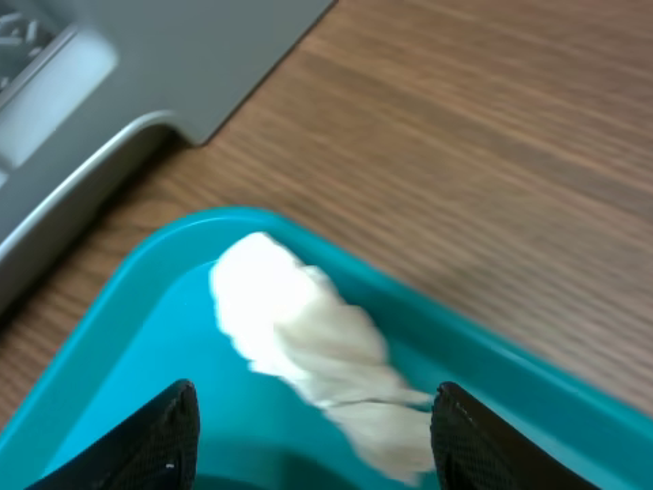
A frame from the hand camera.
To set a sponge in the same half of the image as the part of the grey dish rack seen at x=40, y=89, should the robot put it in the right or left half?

left

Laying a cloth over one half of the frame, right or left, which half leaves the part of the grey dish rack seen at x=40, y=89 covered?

left

